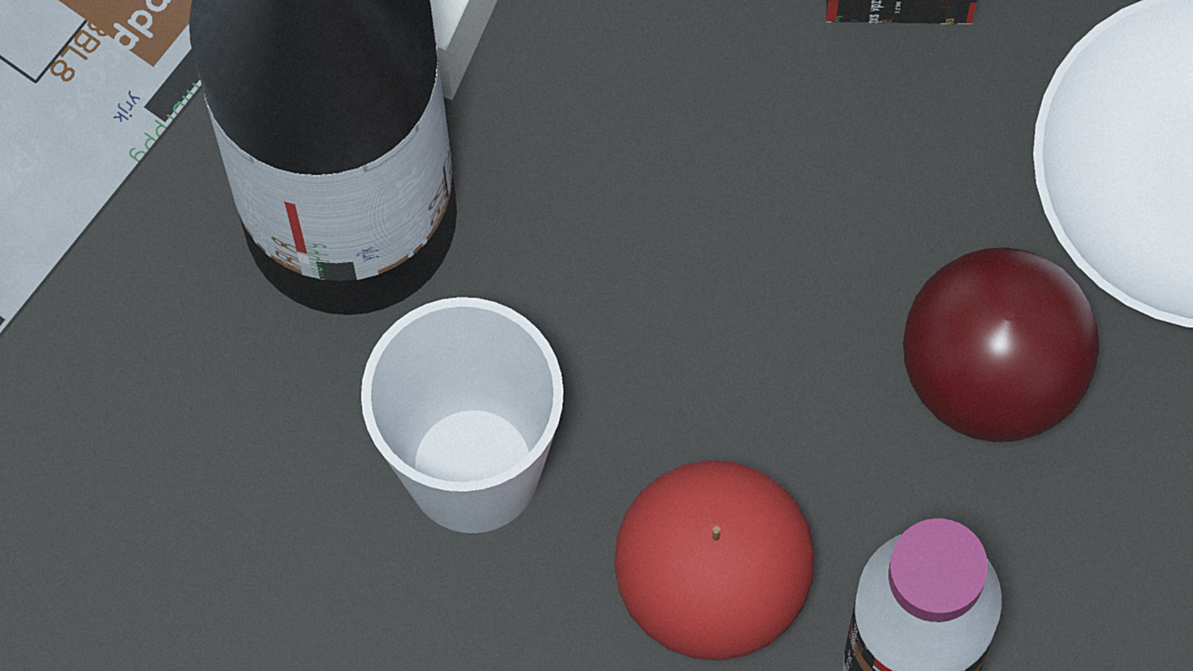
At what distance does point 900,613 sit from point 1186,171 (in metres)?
0.251

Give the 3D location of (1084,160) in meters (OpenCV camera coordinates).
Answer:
(0.172, -0.062, 1.479)

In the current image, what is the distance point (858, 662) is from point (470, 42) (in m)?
0.272

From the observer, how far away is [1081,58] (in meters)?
1.471

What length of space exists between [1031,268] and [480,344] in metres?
0.188

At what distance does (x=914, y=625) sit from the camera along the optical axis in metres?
1.312

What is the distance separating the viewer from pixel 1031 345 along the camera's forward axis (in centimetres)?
140.2

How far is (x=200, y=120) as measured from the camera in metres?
1.496

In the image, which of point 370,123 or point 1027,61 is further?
point 1027,61

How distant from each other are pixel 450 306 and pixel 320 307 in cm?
10.6

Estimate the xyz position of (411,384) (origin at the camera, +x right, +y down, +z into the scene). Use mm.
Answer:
(-62, 17, 1415)

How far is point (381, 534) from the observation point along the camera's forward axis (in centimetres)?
145.1

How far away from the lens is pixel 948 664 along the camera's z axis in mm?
1329

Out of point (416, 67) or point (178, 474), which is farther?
point (178, 474)

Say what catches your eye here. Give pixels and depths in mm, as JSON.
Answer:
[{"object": "cup", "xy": [464, 409], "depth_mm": 1458}, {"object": "ball", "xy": [1001, 345], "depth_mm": 1401}]

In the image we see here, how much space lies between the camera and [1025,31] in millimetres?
1503

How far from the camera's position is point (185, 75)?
242.4 centimetres
